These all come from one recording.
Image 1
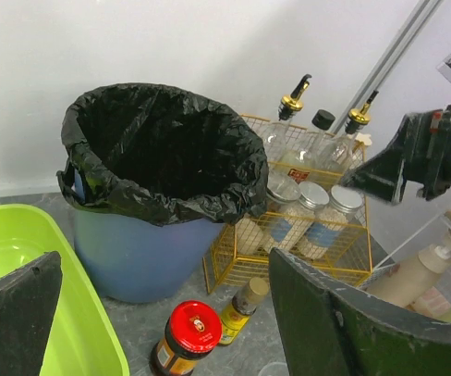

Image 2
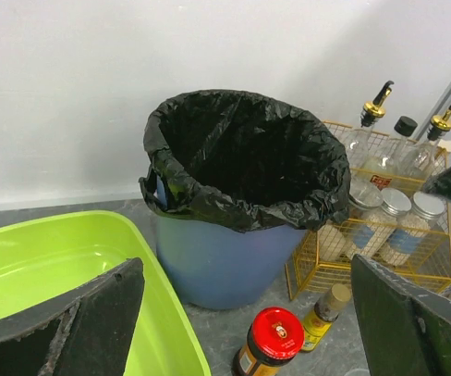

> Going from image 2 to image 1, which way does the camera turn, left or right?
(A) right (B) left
(A)
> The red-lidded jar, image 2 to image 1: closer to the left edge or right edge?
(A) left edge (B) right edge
(A)
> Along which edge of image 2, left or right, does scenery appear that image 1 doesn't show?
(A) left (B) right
(A)
